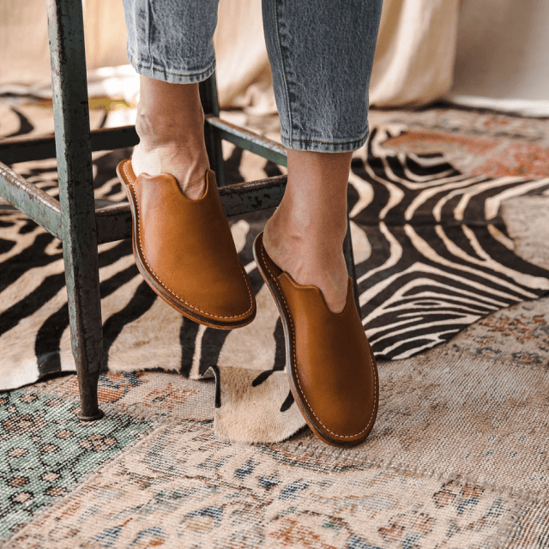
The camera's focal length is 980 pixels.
Input: what depth is the tan leather slip-on shoe seen at (324,358) at
Roughly is fine.
Output: I'd estimate 99 centimetres.
Input: How far does the spot at (300,331) lie from the point of view of this shot? Roughly is fine.
Output: Roughly 101 centimetres.
Input: Distance of the spot at (344,400) from the lens? Roughly is fine.
Output: Roughly 99 centimetres.
Input: Would you say the spot at (111,228) lies more than 50 centimetres from where the camera is?
Output: yep
